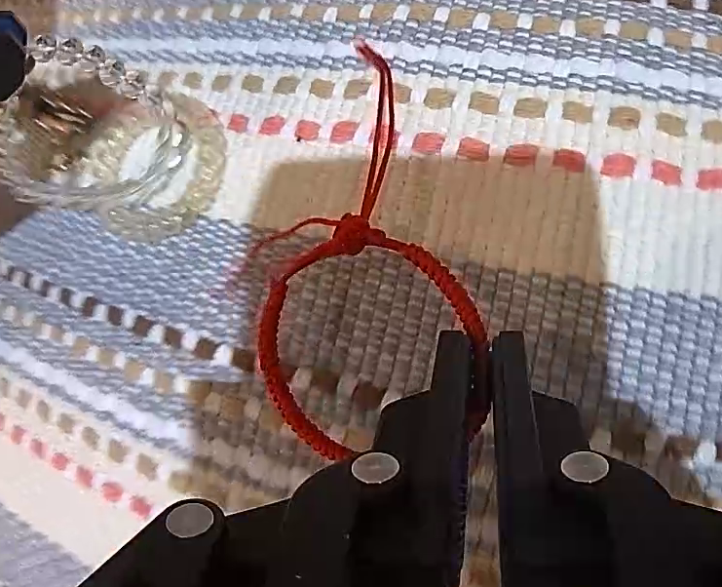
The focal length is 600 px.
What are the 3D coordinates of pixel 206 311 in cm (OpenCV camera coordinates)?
(-4.5, 0.6, 17.1)

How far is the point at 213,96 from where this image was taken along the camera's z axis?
0.610ft

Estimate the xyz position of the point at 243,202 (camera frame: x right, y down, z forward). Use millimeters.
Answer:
(-35, -26, 174)

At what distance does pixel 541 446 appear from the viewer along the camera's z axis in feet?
0.29

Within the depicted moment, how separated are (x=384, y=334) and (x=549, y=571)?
88 mm

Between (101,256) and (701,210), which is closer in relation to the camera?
(701,210)

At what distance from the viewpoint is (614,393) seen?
131 mm

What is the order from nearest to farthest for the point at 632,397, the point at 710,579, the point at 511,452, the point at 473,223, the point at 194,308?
the point at 710,579 → the point at 511,452 → the point at 632,397 → the point at 473,223 → the point at 194,308

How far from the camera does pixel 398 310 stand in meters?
0.15

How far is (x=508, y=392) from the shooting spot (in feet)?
0.32

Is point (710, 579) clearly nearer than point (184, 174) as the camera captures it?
Yes

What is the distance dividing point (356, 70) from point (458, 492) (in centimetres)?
13.0

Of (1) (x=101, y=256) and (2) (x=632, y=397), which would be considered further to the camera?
(1) (x=101, y=256)

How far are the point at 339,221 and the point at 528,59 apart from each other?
69mm

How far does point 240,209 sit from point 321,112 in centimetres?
3.7

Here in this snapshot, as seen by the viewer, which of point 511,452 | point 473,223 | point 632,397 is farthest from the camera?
point 473,223

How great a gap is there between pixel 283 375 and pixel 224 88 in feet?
0.31

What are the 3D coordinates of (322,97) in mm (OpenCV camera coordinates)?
(-13, -57, 172)

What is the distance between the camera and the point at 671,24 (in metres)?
0.14

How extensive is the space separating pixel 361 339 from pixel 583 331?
0.06m

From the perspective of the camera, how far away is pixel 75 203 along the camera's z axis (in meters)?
0.19

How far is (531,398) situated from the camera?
9.7cm

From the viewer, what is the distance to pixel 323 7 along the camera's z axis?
0.18 m
